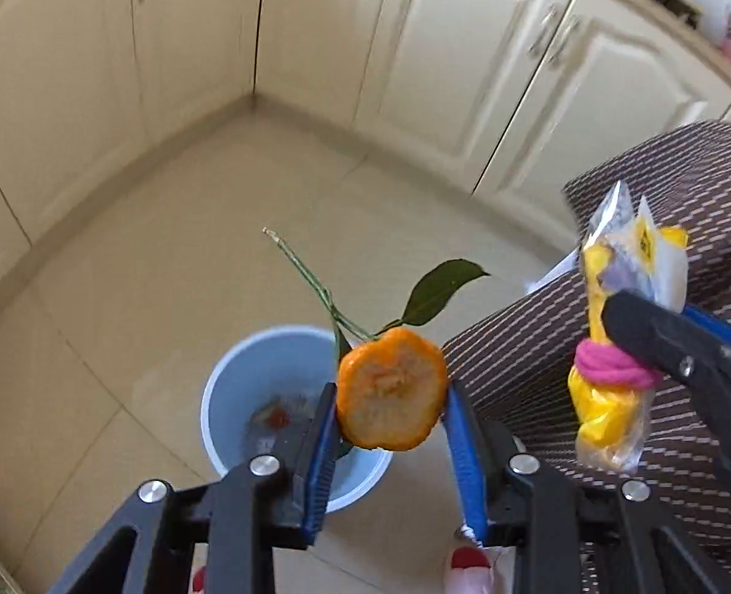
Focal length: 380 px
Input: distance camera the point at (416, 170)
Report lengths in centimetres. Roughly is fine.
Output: about 105cm
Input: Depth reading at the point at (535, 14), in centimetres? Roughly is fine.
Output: about 57cm
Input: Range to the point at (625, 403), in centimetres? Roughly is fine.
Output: about 10cm
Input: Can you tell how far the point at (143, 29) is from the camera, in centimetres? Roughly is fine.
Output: about 60cm
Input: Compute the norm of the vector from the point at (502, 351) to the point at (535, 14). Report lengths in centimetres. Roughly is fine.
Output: about 71cm
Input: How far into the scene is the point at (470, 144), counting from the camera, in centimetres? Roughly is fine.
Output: about 89cm
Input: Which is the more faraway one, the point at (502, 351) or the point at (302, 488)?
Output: the point at (502, 351)
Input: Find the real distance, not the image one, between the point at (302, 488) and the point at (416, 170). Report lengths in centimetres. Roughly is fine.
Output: about 107cm
